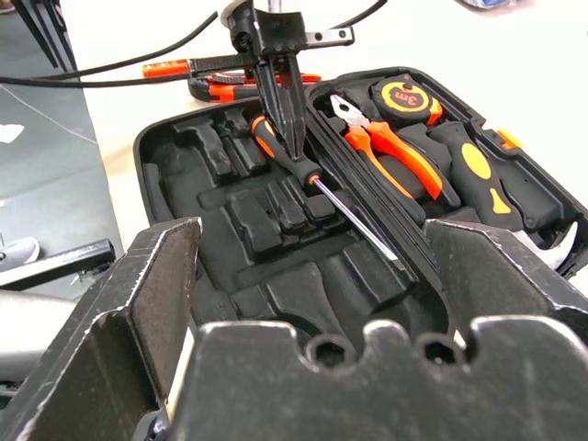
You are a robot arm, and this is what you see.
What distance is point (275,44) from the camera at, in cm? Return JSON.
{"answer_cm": 24.8}

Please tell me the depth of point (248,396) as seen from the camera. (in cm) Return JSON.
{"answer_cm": 4.2}

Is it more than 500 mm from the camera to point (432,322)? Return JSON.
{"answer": false}

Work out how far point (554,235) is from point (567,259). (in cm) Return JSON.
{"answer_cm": 2.5}

